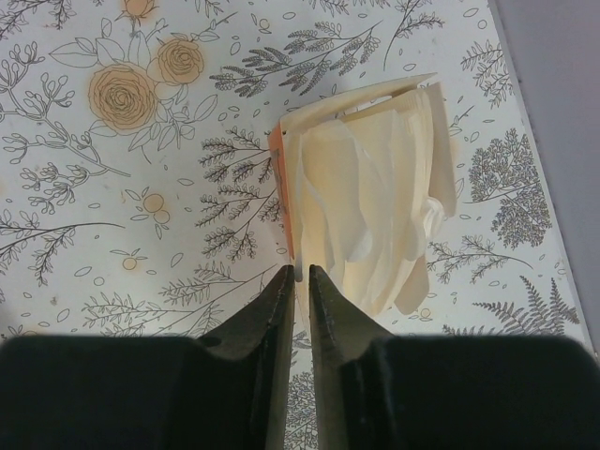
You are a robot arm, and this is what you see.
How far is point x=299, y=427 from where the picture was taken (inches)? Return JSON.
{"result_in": 10.7}
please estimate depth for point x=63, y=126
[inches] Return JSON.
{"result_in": 8.6}
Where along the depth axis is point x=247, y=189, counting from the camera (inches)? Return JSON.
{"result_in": 9.4}
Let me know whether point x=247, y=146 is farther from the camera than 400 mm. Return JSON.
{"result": false}
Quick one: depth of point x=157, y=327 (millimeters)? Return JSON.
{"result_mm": 244}
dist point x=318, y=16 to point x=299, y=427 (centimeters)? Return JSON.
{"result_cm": 28.5}
